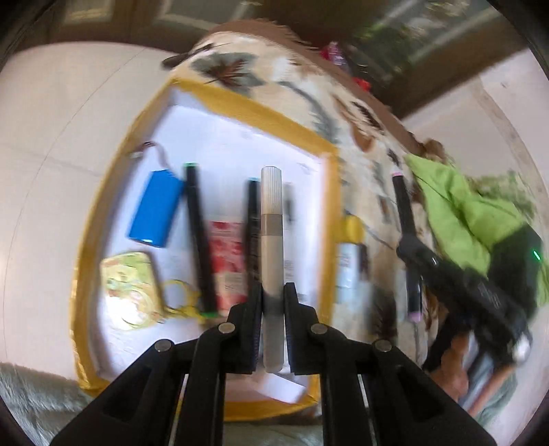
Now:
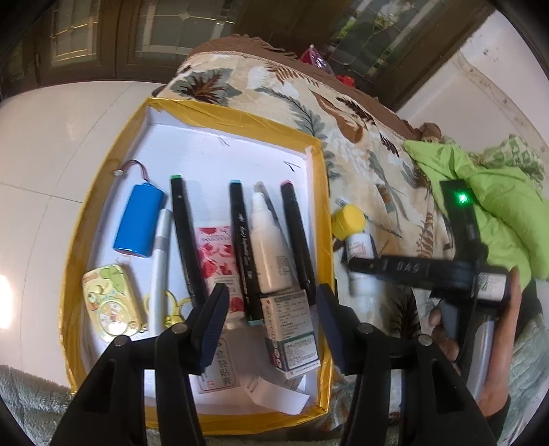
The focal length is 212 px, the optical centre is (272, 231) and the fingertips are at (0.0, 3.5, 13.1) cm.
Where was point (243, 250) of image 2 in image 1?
[253, 250]
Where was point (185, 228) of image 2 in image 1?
[200, 222]
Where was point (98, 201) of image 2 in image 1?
[113, 184]
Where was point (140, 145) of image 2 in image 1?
[159, 126]
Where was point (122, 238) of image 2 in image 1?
[138, 226]
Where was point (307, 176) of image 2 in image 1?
[320, 182]
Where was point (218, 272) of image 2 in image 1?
[227, 268]
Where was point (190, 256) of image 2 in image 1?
[202, 250]
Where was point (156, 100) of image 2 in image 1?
[179, 80]
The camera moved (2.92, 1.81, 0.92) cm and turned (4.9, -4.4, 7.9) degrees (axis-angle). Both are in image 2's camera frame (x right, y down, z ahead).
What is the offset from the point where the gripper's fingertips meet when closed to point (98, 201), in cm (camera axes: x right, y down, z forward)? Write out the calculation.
In image 1: (113, 184)
Lens distortion: too large to triangulate
Depth by eye ≈ 14.2 cm
Right of the camera ≈ -15.8 cm
Down from the camera ≈ -2.7 cm
From the fingertips = (right, down, depth) - fingertips = (-15.8, -2.7, 14.2) - (0.0, 3.5, 13.1) = (-15.8, -6.2, 1.1) cm
Is that point where the fingertips would close? no
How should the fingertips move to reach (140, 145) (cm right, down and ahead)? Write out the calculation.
In image 1: (159, 126)
Lens distortion: too large to triangulate
Depth by eye ≈ 19.7 cm
Right of the camera ≈ -15.4 cm
Down from the camera ≈ -10.0 cm
From the fingertips = (right, down, depth) - fingertips = (-15.4, -10.0, 19.7) - (0.0, 3.5, 13.1) = (-15.4, -13.5, 6.6) cm
Is that point where the fingertips would close? no
